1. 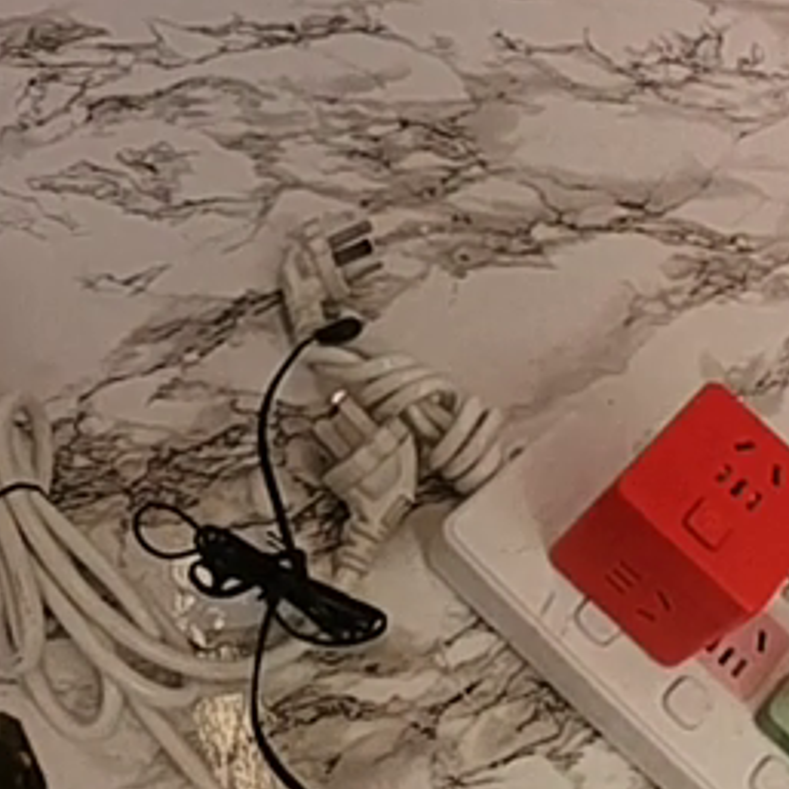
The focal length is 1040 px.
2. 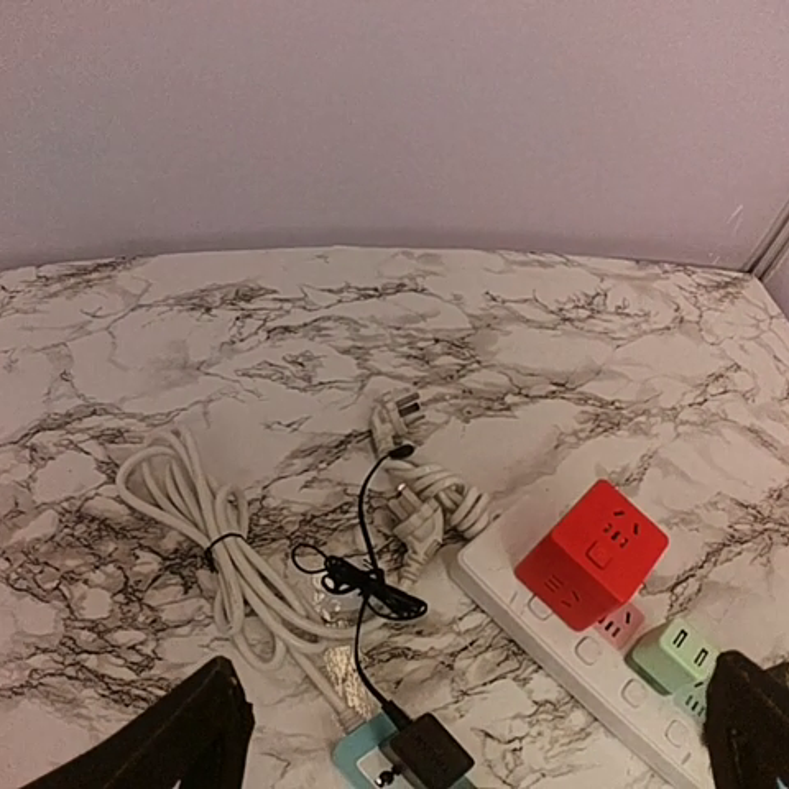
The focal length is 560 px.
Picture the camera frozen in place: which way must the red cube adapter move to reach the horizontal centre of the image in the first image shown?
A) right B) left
B) left
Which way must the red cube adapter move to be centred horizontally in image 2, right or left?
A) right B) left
B) left
